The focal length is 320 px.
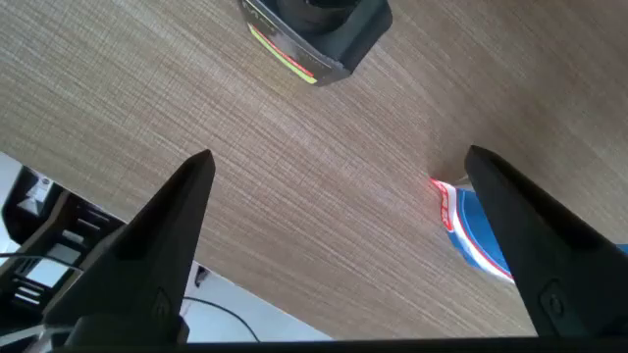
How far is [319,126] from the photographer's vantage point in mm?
248

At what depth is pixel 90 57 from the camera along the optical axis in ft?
0.706

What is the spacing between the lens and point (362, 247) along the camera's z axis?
272 millimetres

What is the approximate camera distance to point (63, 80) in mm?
215

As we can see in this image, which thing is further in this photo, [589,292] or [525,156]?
[525,156]

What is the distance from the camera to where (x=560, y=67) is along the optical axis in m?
0.266

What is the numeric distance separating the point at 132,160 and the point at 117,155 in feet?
0.036

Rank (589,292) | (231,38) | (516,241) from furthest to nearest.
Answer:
(231,38) > (516,241) > (589,292)

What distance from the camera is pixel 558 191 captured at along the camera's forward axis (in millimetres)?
289

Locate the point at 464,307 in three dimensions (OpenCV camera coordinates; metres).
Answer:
(0.140, 0.123, 0.298)

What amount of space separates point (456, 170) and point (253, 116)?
6.81 inches

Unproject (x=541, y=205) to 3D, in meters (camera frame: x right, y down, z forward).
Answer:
(0.061, 0.008, 0.086)

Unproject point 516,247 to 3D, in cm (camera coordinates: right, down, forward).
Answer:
(5.9, 2.1, 9.3)

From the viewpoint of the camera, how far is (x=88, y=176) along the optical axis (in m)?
0.228

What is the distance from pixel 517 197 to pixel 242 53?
20.0 centimetres

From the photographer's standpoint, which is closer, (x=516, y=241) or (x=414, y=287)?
(x=516, y=241)

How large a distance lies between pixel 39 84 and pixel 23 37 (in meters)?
0.030

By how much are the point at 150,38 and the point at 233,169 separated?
10.5 cm

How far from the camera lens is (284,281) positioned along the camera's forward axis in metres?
0.266

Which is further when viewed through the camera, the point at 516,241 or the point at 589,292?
the point at 516,241

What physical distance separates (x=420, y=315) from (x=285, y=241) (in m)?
0.145

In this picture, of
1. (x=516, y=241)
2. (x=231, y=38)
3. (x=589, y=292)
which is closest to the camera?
(x=589, y=292)

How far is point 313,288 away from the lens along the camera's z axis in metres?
0.272
